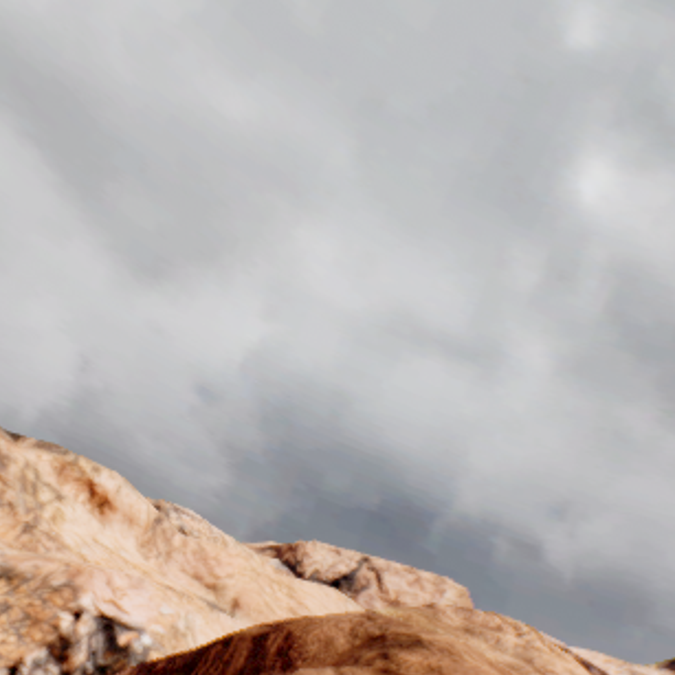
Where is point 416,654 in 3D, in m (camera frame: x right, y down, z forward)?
(1.09, 4.72, 10.32)

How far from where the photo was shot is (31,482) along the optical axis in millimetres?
34681

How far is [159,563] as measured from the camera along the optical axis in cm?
3933

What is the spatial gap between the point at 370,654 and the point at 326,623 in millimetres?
1636

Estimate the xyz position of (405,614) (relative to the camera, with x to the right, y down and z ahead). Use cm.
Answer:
(146, 651, 1627)

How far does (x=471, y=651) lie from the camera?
1131 cm

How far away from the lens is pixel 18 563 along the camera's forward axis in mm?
24522

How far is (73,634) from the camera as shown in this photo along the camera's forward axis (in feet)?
73.3

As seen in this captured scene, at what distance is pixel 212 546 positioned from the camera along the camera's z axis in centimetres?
4321

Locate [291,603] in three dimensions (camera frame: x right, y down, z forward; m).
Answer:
(-2.93, 16.22, 41.01)

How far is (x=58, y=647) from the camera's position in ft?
71.4

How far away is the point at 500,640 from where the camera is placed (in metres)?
15.8

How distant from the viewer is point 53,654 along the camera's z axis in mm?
21585
